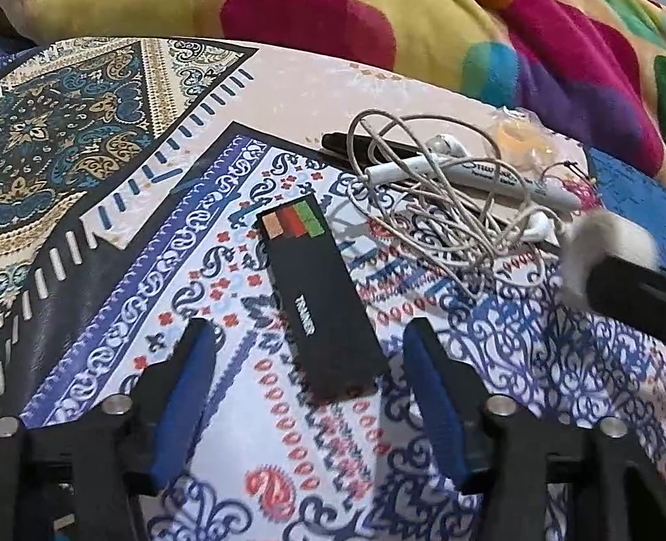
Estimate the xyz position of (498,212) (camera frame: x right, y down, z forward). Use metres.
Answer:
(0.078, -0.026, 0.175)

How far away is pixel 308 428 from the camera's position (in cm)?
11.7

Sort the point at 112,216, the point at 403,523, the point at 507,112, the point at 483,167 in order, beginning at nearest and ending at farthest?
the point at 403,523 < the point at 112,216 < the point at 483,167 < the point at 507,112

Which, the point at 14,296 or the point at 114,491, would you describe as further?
the point at 14,296

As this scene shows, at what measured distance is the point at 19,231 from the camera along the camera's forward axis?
137 mm

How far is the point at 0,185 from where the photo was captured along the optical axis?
0.15m

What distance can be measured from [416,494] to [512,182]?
5.43 inches

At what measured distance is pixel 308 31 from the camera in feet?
0.84

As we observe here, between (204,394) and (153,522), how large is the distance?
46 mm

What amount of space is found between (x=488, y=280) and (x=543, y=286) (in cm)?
2.8

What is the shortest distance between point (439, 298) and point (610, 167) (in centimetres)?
17.3

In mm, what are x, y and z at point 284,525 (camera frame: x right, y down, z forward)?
(-13, 75, 100)

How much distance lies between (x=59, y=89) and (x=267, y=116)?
0.15 meters

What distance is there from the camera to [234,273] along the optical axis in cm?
14.2

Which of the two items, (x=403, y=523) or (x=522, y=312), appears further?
(x=522, y=312)

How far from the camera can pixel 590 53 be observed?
0.24 m

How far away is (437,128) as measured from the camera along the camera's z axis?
202 millimetres

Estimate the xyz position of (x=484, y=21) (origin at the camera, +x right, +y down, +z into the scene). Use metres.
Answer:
(0.126, -0.194, 0.259)

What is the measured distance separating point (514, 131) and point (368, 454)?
18.4cm

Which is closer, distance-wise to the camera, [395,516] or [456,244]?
[395,516]

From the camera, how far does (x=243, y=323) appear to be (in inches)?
5.21

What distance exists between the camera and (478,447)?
0.07m

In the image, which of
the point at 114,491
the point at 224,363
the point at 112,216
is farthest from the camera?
the point at 112,216
